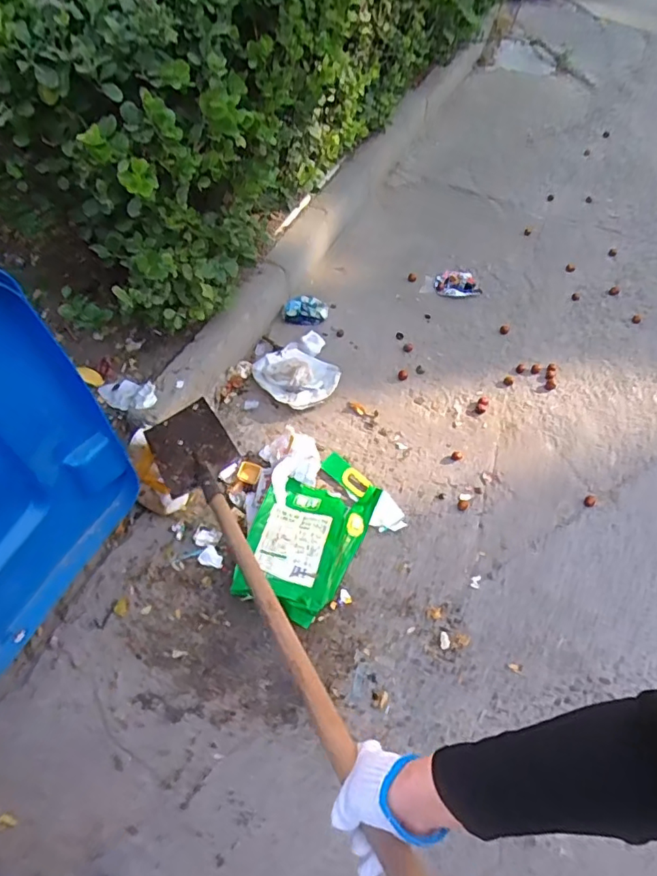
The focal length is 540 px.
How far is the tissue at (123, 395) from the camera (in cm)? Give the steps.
Opposite edges: (99, 397), (156, 391)
Actual span ≈ 16.8 cm
Apparent span = sqrt((156 - 99)^2 + (397 - 391)^2) = 57 px
Distance from the camera = focal length * actual span / apparent span = 540 * 16.8 / 57 = 159.2 cm
